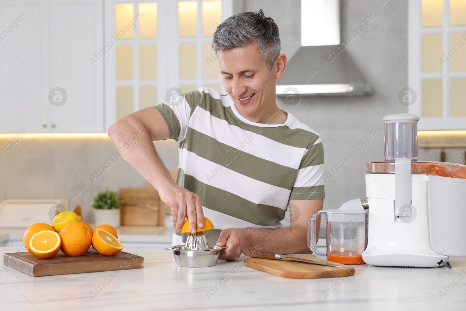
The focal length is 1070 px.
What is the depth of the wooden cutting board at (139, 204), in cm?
534.8
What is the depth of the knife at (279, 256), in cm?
275.5
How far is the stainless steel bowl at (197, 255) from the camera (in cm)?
270.4
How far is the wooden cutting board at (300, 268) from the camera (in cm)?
263.2
